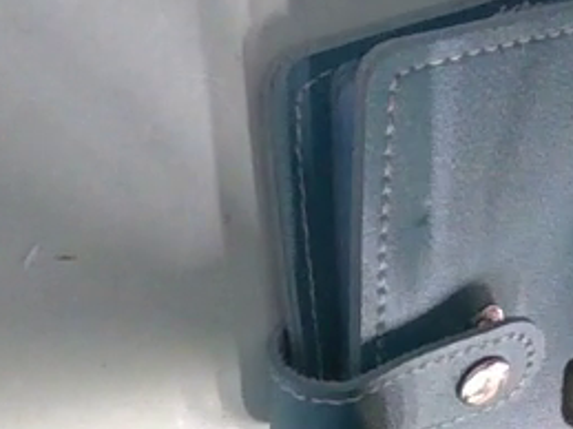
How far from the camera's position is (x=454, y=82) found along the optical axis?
4.96 inches

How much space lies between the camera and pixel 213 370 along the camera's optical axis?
5.59 inches

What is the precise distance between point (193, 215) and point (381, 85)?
30mm

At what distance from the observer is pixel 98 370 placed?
130 millimetres

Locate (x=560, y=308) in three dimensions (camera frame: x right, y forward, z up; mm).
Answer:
(48, 163, -16)

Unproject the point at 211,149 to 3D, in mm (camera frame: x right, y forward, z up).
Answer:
(-9, 126, 8)

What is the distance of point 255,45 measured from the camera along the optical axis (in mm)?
124

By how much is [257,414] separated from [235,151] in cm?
4.6

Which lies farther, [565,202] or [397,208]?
[565,202]

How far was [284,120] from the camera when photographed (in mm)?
128

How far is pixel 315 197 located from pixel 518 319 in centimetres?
4.6

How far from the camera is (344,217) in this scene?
130 millimetres

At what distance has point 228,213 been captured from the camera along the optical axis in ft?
0.433

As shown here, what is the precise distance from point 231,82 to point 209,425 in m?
0.053

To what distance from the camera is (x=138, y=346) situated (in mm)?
132

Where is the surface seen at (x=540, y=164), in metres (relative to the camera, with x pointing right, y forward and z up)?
(0.039, 0.144, 0.008)

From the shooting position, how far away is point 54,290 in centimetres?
12.1

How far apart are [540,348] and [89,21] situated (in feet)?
0.309

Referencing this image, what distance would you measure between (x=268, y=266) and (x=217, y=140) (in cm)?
2.3

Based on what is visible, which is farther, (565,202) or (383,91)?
(565,202)
